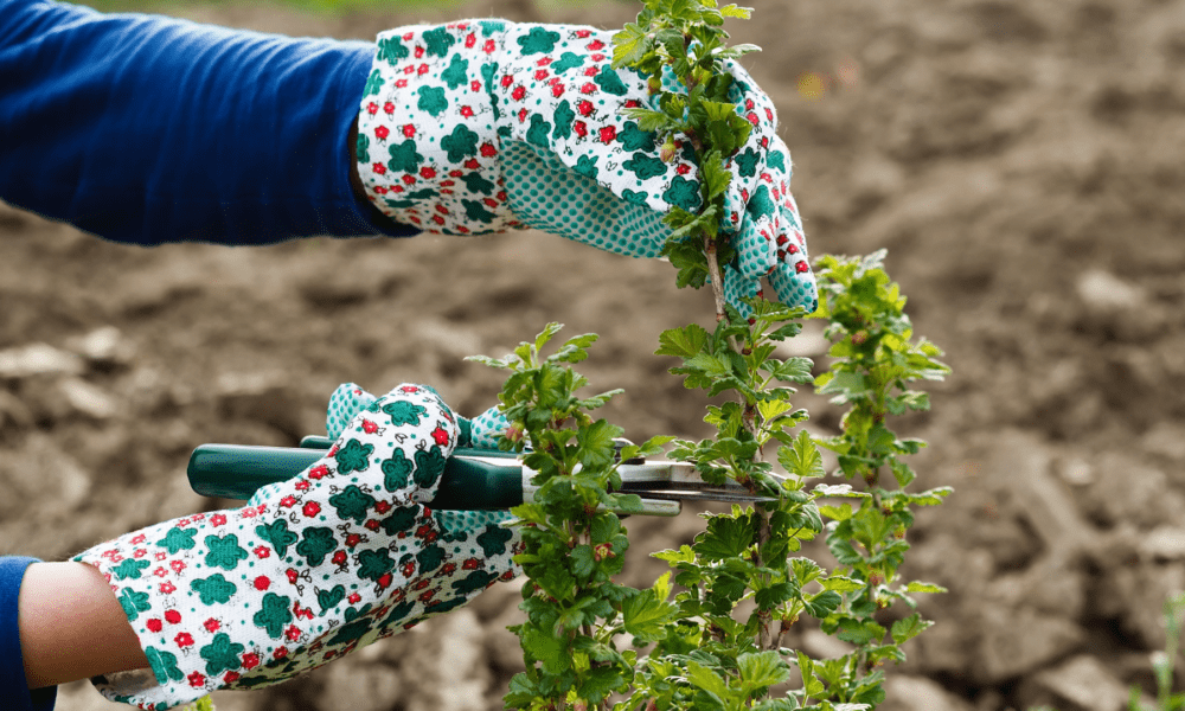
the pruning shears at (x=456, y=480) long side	19.9 cm
